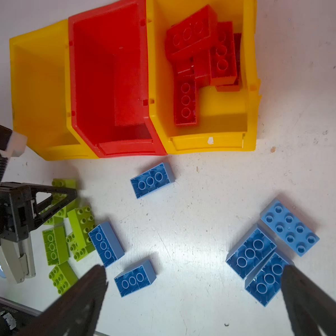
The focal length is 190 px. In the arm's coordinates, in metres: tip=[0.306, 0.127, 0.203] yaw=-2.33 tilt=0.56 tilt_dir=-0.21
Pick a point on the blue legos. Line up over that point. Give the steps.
Blue legos: at (250, 252)
Where the gripper would land: (230, 205)
Gap right in the image ≈ 0.028 m
Gap up in the image ≈ -0.057 m
Image right, in the arm's axes = (cos(yaw), sin(yaw)) = (cos(-2.33), sin(-2.33)) = (-0.688, -0.725)
Image up, in the arm's axes = (-sin(yaw), cos(yaw)) = (0.725, -0.688)
Move = gap right × image right + gap up × image up = 0.028 × (-0.688, -0.725) + (-0.057) × (0.725, -0.688) = (-0.061, 0.019) m
New position = tip + move = (0.306, 0.127) + (-0.061, 0.019) = (0.245, 0.146) m
Distance to move = √((-0.061)² + 0.019²) = 0.064 m
Lined up before the move (within 0.02 m)? 0.064 ≥ 0.02, so no
